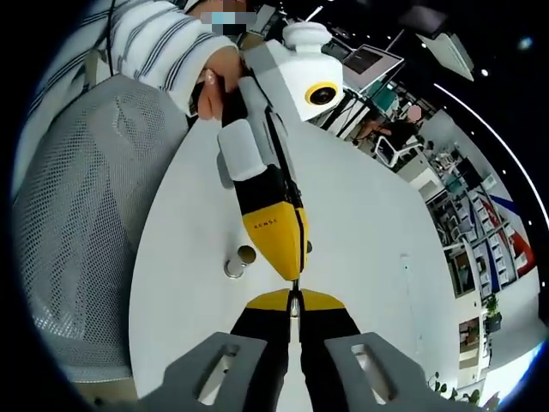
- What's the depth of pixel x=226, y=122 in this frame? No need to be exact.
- Roughly 100 mm.
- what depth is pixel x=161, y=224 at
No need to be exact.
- Roughly 198 mm.
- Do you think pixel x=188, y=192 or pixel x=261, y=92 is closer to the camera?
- Pixel x=261, y=92.
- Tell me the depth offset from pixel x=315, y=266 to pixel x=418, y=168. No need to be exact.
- Roughly 2321 mm.
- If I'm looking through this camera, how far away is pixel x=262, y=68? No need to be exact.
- Roughly 91 mm.
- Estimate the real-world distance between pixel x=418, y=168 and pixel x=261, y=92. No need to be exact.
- Roughly 3532 mm.
